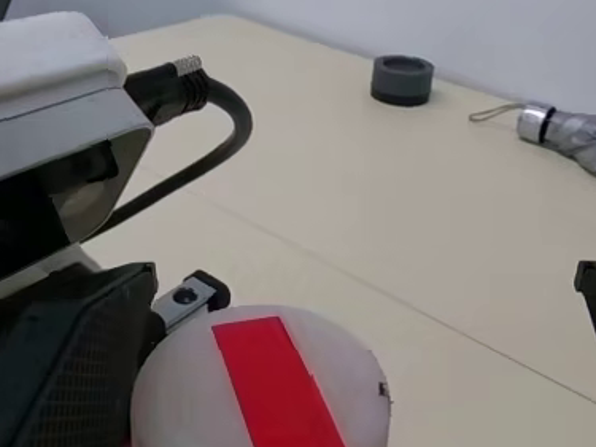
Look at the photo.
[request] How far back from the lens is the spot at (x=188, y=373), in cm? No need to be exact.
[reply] 10 cm
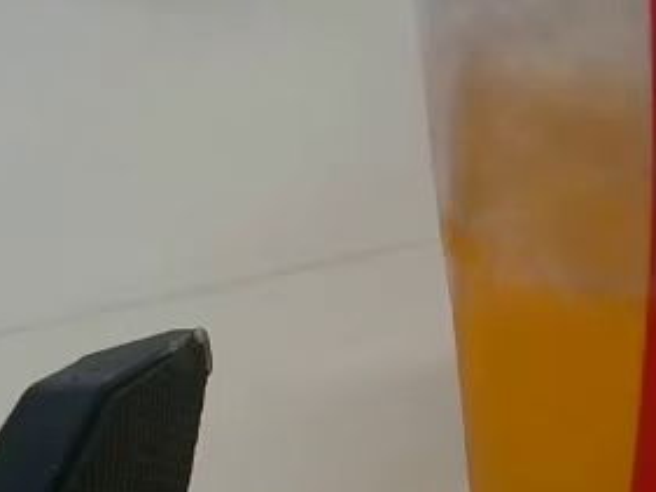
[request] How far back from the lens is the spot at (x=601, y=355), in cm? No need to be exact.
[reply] 8 cm
